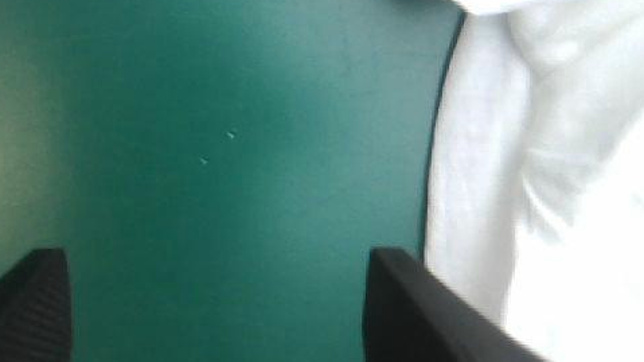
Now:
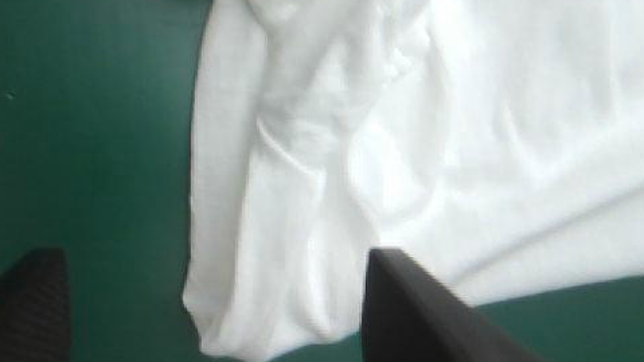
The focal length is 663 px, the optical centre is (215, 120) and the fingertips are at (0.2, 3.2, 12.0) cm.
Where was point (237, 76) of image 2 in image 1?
[491, 120]
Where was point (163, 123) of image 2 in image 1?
[396, 169]
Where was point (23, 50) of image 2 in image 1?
[244, 84]
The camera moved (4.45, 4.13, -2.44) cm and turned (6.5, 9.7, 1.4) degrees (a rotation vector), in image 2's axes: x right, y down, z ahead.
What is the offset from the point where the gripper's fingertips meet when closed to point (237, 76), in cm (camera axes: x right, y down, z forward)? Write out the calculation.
Match in image 1: (491, 120)
Lens distortion: small
Corrected for the turn = (491, 120) rotated by (-6.5, -9.7, -1.4) degrees = (369, 189)
Parallax in x = 369 - 237 = 132 px
Pixels from centre = 369 - 215 = 154 px
Depth = (focal length * move right - pixels from centre * move ahead) / parallax = (663 * 4.45 - 154 * (-2.44)) / 132 = (2950.35 - (-375.76)) / 132 = 3326.11 / 132 = 25.2 cm
Right of the camera = (x - centre x) * depth / focal length = (237 - 215) * 25.2 / 663 = 0.8 cm
Down from the camera = (y - centre y) * depth / focal length = (76 - 120) * 25.2 / 663 = -1.7 cm
From the fingertips = (right, down, depth) - fingertips = (0.8, -1.7, 25.2) - (0.2, 3.2, 12.0) = (0.6, -4.9, 13.2) cm
If I closed now, would that point be between the fingertips? no
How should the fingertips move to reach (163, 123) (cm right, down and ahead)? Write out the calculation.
Match in image 1: (396, 169)
Lens distortion: small
Corrected for the turn = (396, 169) rotated by (-6.5, -9.7, -1.4) degrees = (283, 240)
Parallax in x = 283 - 163 = 120 px
Pixels from centre = 283 - 215 = 68 px
Depth = (focal length * move right - pixels from centre * move ahead) / parallax = (663 * 4.45 - 68 * (-2.44)) / 120 = (2950.35 - (-165.92)) / 120 = 3116.27 / 120 = 26.0 cm
Right of the camera = (x - centre x) * depth / focal length = (163 - 215) * 26.0 / 663 = -2.0 cm
Down from the camera = (y - centre y) * depth / focal length = (123 - 120) * 26.0 / 663 = 0.1 cm
From the fingertips = (right, down, depth) - fingertips = (-2.0, 0.1, 26.0) - (0.2, 3.2, 12.0) = (-2.2, -3.1, 14.0) cm
If I closed now, would that point be between the fingertips? no
